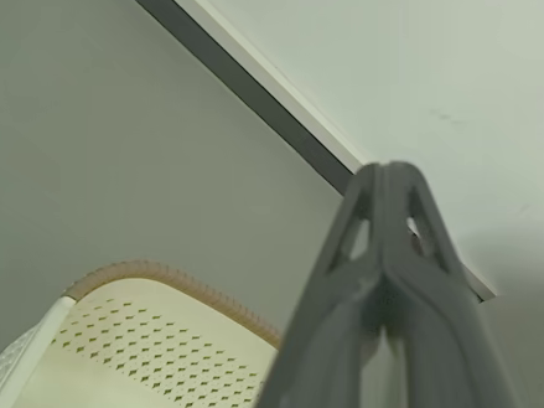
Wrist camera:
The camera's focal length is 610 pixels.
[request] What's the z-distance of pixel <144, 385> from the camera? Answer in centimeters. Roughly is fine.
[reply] 58 cm.
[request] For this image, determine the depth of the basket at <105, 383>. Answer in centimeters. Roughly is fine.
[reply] 57 cm.
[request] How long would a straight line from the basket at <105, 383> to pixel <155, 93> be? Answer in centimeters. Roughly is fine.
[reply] 33 cm.
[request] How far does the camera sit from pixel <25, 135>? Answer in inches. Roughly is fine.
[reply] 24 in.
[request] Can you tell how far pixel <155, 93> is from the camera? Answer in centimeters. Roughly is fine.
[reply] 73 cm.
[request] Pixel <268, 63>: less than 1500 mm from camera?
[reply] Yes.
